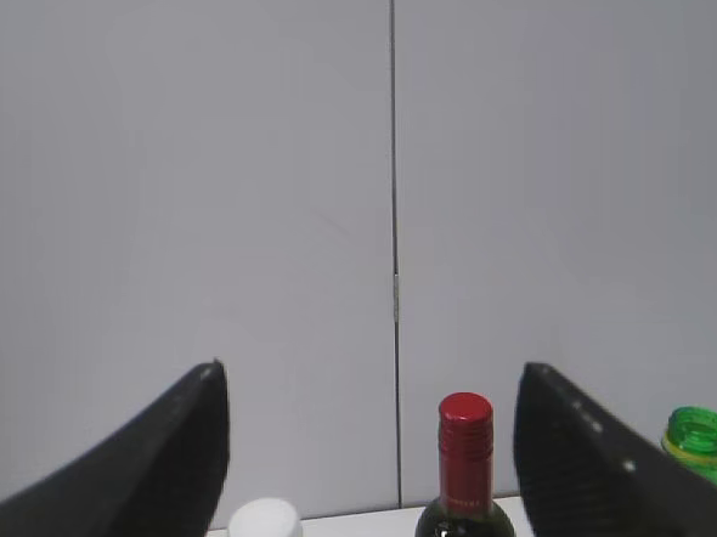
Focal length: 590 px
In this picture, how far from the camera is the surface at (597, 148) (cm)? 49.5 centimetres.
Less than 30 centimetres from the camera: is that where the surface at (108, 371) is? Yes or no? No.
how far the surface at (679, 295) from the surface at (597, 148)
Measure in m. 0.165 metres.
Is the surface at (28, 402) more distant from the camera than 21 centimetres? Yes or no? Yes.
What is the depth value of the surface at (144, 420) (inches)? 3.7 inches.
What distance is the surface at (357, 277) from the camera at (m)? 0.506 metres.
